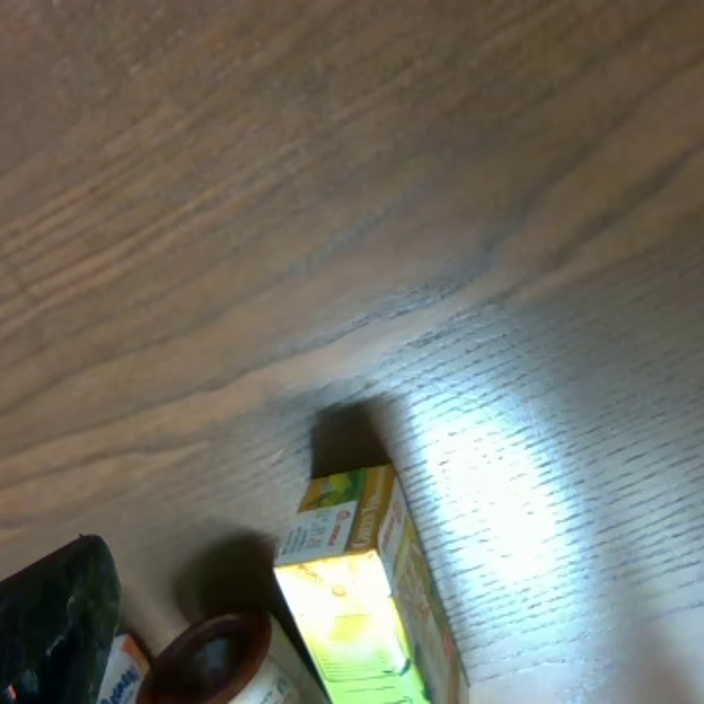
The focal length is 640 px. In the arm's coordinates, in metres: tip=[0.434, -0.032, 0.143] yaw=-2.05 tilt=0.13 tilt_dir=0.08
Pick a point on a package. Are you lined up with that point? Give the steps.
Package: pixel (352, 566)
Going straight down, the gripper lands at: (452, 316)
Offset right in the picture ≈ -0.031 m
Offset up in the picture ≈ -0.075 m
Picture right, in the arm's axes = (cos(yaw), sin(yaw)) = (cos(-2.05), sin(-2.05)) = (-0.461, -0.887)
Picture up, in the arm's axes = (-sin(yaw), cos(yaw)) = (0.887, -0.461)
Move = offset right · picture right + offset up · picture up = -0.031 · (-0.461, -0.887) + (-0.075) · (0.887, -0.461) = (-0.052, 0.062) m
Target = tip + move = (0.434, -0.032) + (-0.052, 0.062) = (0.382, 0.030) m
Length of the move = √((-0.052)² + 0.062²) = 0.081 m
Lined up (within 0.02 m)? 0.081 ≥ 0.02, so no
